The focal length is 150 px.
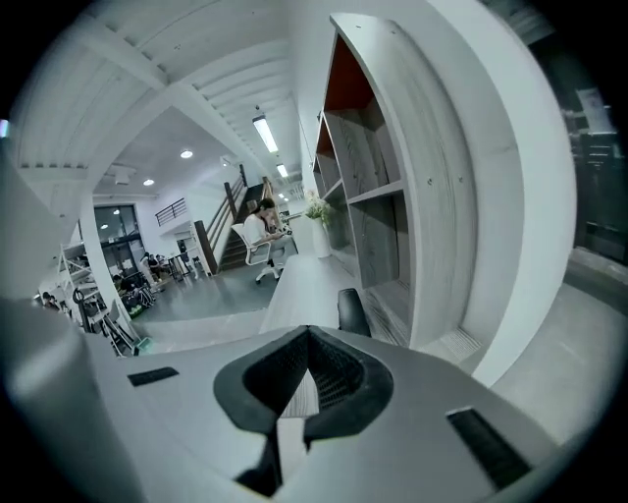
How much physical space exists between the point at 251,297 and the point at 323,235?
4.072ft

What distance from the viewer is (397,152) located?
0.442 ft

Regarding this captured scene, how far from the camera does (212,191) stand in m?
3.620

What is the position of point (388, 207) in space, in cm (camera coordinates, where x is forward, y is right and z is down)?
(39.0, 22.2, -13.3)

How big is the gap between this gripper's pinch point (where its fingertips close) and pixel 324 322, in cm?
28.5

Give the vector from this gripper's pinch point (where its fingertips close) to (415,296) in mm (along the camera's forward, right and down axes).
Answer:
(71, 152, 6)

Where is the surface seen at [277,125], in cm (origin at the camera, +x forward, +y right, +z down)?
(226.0, -64.4, -244.8)

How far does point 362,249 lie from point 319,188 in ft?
2.244

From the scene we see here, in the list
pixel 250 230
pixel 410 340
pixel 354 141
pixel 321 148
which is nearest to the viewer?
pixel 410 340

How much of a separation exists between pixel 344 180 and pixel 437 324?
1.264 feet

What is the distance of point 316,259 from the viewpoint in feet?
2.872

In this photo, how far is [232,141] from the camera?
2.135 meters

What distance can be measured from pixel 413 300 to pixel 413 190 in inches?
5.81

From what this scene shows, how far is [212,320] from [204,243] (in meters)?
2.362

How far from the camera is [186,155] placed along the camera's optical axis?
2904 mm

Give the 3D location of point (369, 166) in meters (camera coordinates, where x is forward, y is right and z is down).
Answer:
(0.360, 0.161, -0.242)

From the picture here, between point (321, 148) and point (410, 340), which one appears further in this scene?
point (321, 148)

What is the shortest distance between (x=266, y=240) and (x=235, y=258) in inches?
85.39

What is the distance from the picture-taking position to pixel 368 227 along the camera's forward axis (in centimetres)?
40.3

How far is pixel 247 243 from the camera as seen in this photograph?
1.732 m

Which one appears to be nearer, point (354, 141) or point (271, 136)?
point (354, 141)

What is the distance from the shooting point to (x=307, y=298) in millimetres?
496

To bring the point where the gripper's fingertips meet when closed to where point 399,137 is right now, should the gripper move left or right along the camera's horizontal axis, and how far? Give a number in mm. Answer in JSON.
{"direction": "right", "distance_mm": 104}

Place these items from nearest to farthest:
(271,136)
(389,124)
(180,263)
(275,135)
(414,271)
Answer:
(389,124)
(414,271)
(271,136)
(275,135)
(180,263)

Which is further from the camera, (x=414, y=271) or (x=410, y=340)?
(x=410, y=340)

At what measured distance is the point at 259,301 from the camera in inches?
58.48

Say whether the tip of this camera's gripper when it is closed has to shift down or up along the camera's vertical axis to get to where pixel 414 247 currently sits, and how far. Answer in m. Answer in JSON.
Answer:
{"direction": "up", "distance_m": 0.061}
